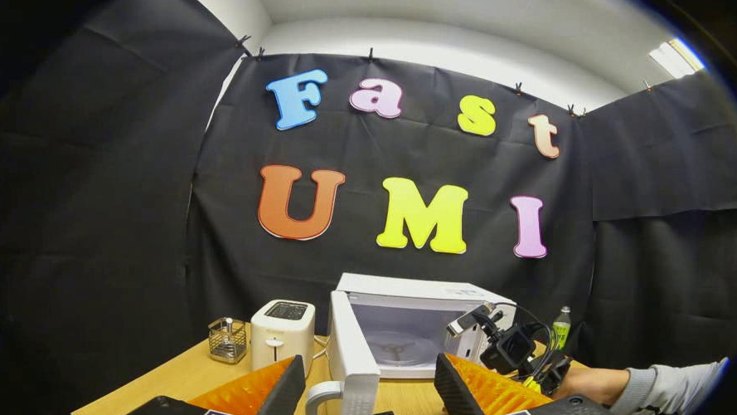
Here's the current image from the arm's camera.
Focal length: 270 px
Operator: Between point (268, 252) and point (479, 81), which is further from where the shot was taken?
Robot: I'd go with point (479, 81).
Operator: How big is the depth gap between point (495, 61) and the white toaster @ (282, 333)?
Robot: Depth difference is 80 centimeters.
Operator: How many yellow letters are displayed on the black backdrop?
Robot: There are two yellow letters on the black backdrop.
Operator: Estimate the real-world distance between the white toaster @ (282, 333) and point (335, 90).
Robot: Best guess: 104 centimeters.
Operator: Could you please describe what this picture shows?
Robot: A gripper with orange fingers faces an open white microwave on a wooden table, with a white appliance and a small wire basket to the left, a person's arm and a bottle to the right, and colourful letters on a black backdrop behind.
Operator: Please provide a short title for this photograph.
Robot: Gripper Before an Open Microwave
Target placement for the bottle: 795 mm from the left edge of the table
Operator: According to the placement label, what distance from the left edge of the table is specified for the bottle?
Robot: The specified distance is 795 mm.
